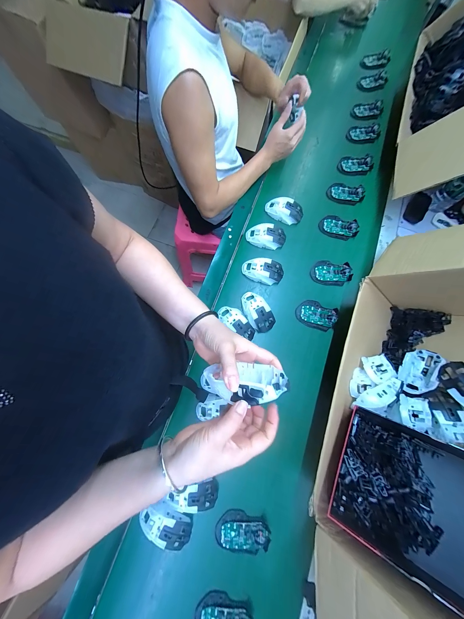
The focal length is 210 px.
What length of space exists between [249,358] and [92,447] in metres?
0.202

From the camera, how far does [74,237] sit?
7.21 inches

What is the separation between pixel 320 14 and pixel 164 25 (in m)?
0.909

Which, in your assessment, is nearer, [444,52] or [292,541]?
[292,541]

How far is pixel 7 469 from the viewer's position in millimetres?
149

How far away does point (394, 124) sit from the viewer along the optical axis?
2.307 ft

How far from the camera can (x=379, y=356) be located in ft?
1.507

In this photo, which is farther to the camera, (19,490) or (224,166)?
(224,166)

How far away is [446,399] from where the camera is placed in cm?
43.5

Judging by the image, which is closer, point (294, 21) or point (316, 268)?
point (316, 268)

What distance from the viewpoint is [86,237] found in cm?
19.2

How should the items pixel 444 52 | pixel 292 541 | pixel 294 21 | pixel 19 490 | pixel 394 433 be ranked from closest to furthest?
1. pixel 19 490
2. pixel 394 433
3. pixel 292 541
4. pixel 444 52
5. pixel 294 21

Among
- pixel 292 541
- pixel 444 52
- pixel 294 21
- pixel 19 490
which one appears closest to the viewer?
pixel 19 490

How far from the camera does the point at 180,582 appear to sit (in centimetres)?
43.5

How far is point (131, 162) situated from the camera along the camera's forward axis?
130.0 centimetres

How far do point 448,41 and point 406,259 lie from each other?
2.520 feet

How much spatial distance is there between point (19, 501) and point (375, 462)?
1.605 feet

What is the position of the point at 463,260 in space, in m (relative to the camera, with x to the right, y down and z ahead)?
(0.403, -0.085, 0.360)

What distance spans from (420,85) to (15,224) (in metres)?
1.108

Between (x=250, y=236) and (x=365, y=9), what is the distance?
1106 millimetres

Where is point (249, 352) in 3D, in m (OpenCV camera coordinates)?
(0.026, 0.063, 0.298)

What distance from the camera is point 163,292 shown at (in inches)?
12.42

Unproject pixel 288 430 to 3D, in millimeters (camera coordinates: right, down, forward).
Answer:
(146, 315, 535)
